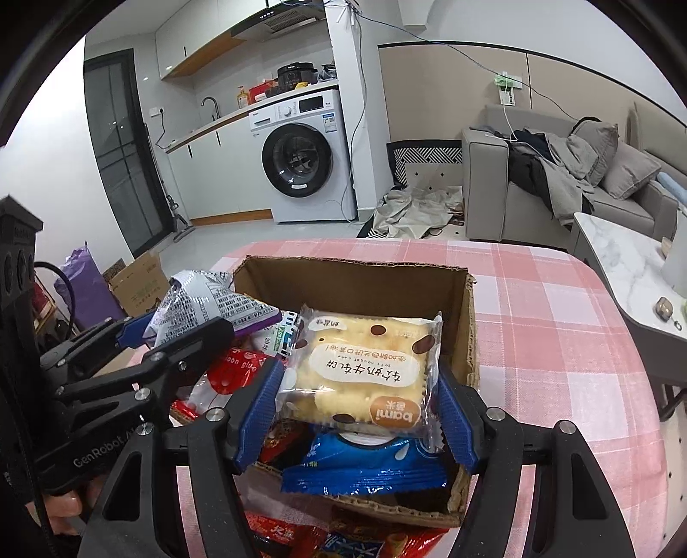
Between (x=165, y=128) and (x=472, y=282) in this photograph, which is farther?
(x=165, y=128)

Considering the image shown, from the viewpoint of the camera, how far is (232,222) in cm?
222.1

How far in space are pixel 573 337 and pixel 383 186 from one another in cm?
172.4

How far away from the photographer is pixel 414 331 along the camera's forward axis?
12.2 centimetres

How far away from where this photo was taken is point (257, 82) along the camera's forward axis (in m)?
1.62

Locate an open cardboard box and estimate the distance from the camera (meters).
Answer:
(356,270), 0.218 meters

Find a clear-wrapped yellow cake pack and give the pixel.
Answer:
(365,368)

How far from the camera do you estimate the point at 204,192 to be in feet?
6.75

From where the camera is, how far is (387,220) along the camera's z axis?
1.67 meters

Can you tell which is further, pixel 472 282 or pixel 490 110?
pixel 490 110

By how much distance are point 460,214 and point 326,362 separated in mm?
1679

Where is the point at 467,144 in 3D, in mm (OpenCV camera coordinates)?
(565, -766, 1080)

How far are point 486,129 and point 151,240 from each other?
3.09 metres

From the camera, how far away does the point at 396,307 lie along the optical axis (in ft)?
0.75

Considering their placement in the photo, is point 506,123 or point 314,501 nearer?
point 314,501

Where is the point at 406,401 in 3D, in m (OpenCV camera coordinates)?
(0.020, 0.041, 0.098)

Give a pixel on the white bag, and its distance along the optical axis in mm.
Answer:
(206, 305), 149 mm

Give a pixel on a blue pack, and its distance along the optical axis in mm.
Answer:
[365, 465], 94 mm

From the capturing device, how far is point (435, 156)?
67.56 inches

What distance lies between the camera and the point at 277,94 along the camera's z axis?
1.47 m

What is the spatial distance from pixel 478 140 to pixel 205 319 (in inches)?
55.43
